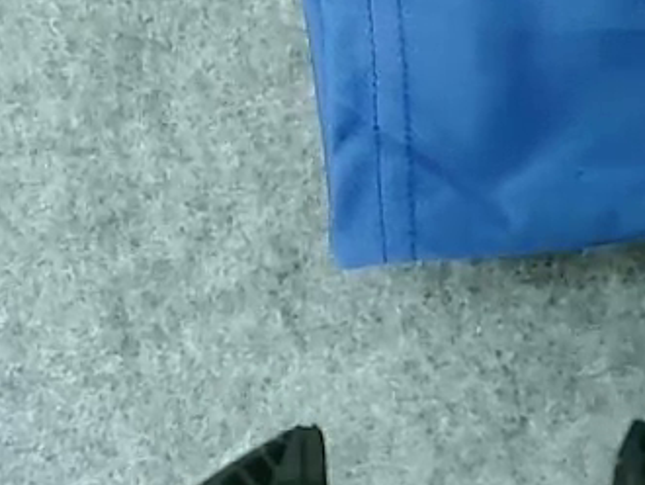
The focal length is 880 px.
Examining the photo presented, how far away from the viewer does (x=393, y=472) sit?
0.688 feet

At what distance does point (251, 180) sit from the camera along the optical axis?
218 millimetres

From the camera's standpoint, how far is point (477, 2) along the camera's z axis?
195 mm

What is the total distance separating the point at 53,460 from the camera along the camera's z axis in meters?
0.227

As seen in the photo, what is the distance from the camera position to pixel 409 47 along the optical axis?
0.648 feet

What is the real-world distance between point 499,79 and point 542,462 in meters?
0.089

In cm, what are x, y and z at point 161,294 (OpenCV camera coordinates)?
(-4.0, 1.3, 22.2)

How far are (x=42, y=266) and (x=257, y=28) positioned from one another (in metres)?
0.080

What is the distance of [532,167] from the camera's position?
19.2 cm

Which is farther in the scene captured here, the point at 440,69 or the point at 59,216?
the point at 59,216

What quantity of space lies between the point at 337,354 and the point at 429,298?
26 millimetres

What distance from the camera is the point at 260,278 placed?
217mm

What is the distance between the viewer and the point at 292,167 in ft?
0.710

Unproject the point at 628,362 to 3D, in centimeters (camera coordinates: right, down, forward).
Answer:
(7.1, 2.8, 20.0)

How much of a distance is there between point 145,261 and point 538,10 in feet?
0.361

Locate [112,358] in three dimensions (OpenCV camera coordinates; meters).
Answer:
(-0.053, 0.029, 0.224)

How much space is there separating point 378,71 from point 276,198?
4.0cm

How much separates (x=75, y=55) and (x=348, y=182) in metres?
0.079

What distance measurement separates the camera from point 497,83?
19.3 cm
